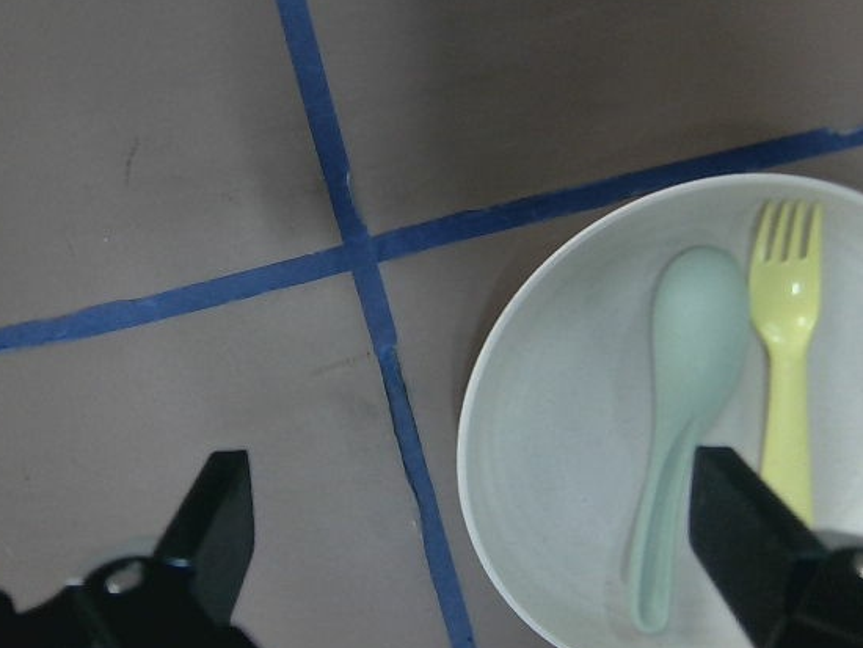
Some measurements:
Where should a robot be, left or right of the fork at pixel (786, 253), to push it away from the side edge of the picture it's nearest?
Right

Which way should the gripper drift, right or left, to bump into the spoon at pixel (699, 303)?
Right

